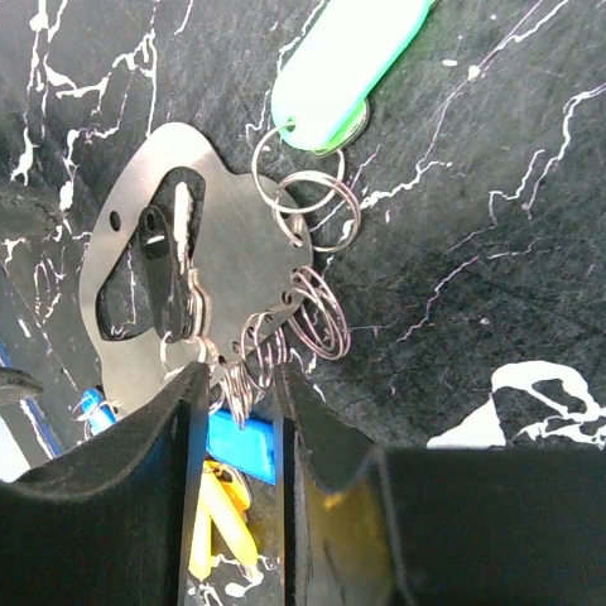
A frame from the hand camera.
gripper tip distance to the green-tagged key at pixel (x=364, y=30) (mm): 89
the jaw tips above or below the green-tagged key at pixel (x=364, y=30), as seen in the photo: below
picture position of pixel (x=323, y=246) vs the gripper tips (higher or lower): higher
